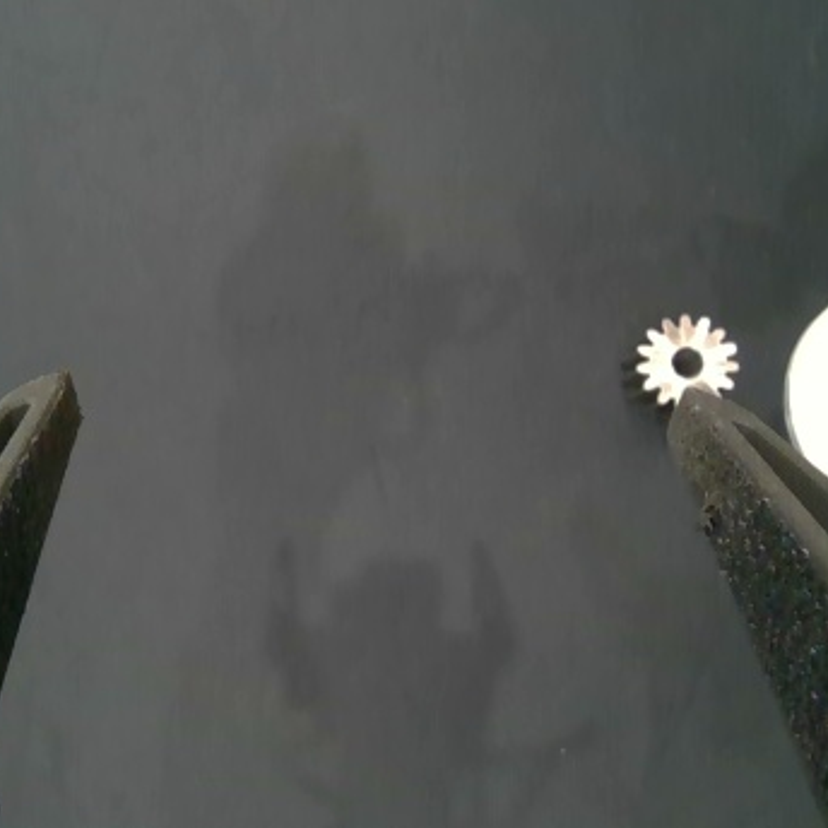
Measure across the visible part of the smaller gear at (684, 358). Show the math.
True size ≈ 5.0 cm
Edges: (636, 369), (734, 347)
Size in pixels = √((734 − 636)² + (369 − 347)²) = 100 px
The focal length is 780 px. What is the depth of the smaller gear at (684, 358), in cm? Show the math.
Distance from the camera = focal length × true size / size in pixels = 780 × 5.0 / 100 = 39.0 cm
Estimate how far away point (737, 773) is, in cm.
40.3
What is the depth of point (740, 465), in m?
0.11
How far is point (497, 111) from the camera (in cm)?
45.9
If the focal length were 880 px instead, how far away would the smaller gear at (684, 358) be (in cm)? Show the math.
Distance from the camera = focal length × true size / size in pixels = 880 × 5.0 / 100 = 44.0 cm
